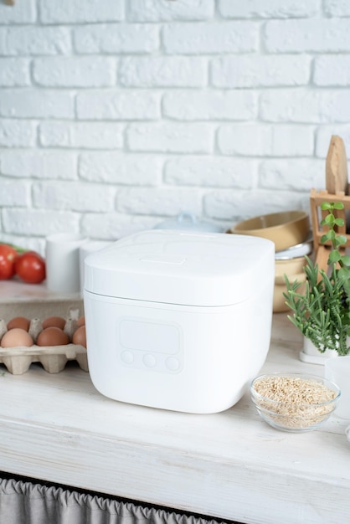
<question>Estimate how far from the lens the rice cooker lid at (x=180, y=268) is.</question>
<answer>1.39 meters</answer>
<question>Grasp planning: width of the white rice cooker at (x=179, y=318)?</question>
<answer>0.27 meters</answer>
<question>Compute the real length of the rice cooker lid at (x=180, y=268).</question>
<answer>0.27 meters</answer>
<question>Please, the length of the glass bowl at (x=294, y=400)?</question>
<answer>0.12 meters</answer>
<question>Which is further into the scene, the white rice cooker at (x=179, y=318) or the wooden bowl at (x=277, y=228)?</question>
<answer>The wooden bowl</answer>
